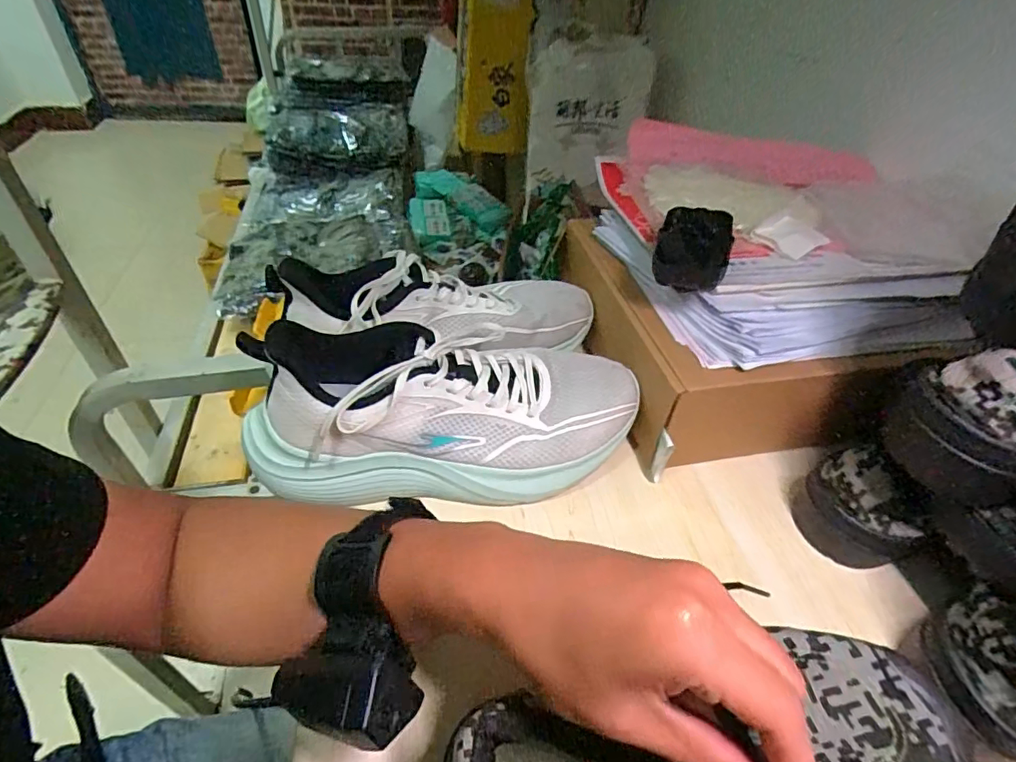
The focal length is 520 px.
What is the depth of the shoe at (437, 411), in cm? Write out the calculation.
Edges: (246, 413), (635, 421)
Physical size across the view ~ 27.0 cm
Size in pixels = sqrt((635 - 246)**2 + (421 - 413)**2) = 389 px
Depth = focal length * physical size / size in pixels = 520 * 27.0 / 389 = 36.1 cm
